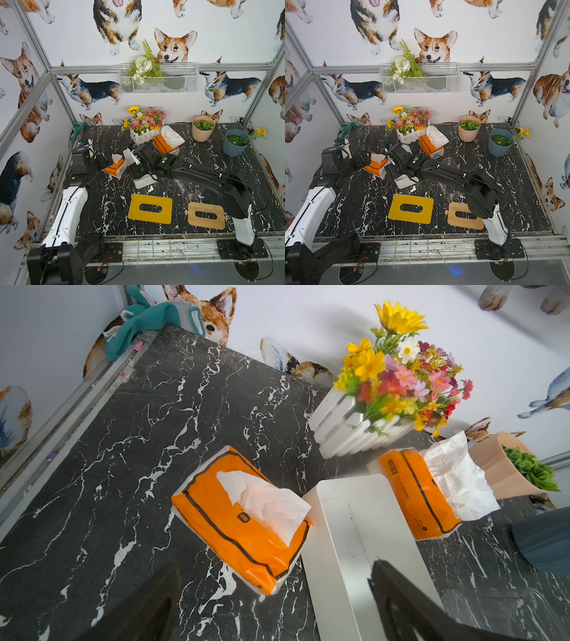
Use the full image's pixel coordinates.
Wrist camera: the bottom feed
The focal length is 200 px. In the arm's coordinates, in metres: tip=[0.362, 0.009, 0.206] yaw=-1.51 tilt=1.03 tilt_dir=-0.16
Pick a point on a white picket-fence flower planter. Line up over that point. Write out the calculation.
White picket-fence flower planter: pixel (348, 433)
Where the gripper would land: (224, 578)
Gap right in the image: about 0.165 m
Gap up in the image: about 0.197 m
Image right, in the arm's axes = (cos(yaw), sin(yaw)) = (cos(-1.51), sin(-1.51)) = (0.061, -0.998)
Image up, in the arm's axes = (-sin(yaw), cos(yaw)) = (0.998, 0.061)
Move = gap right * image right + gap up * image up = 0.165 * (0.061, -0.998) + 0.197 * (0.998, 0.061) = (0.207, -0.153) m
Goal = tip + move = (0.362, 0.009) + (0.207, -0.153) = (0.569, -0.144) m
Length of the move = sqrt(0.207^2 + (-0.153)^2) = 0.257 m
Already lined up (within 0.02 m)? 0.257 >= 0.02, so no
